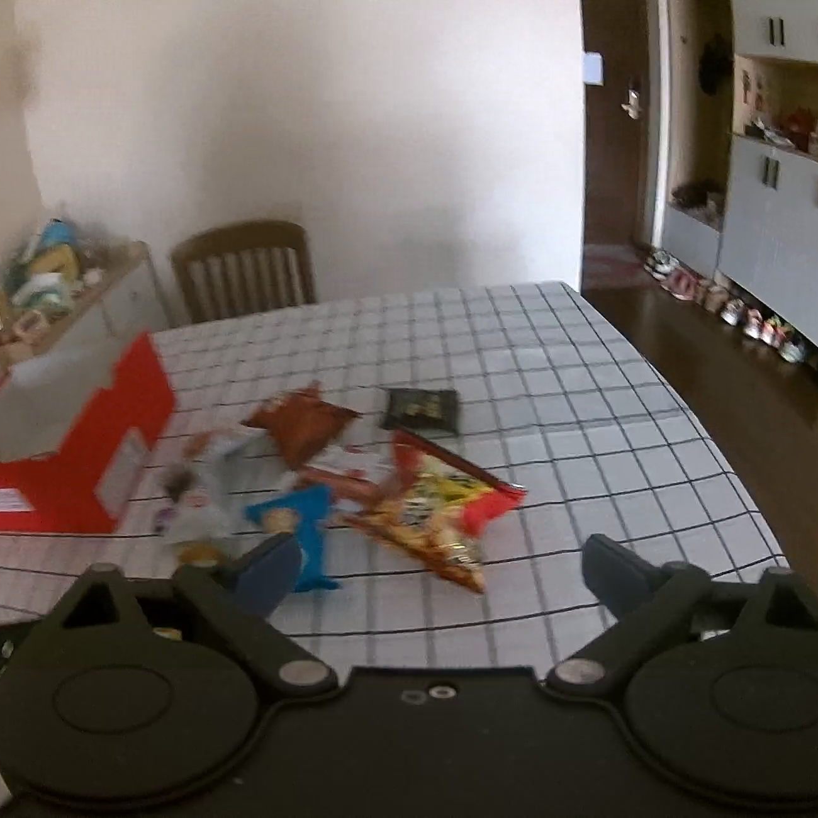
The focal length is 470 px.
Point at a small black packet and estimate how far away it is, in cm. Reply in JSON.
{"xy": [420, 410], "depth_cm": 41.4}
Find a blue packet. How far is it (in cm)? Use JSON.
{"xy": [297, 512], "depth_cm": 30.9}
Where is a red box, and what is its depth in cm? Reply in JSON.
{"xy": [53, 455], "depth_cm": 27.7}
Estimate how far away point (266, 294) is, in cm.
119.5
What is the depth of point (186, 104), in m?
0.859
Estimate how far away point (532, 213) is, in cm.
119.5
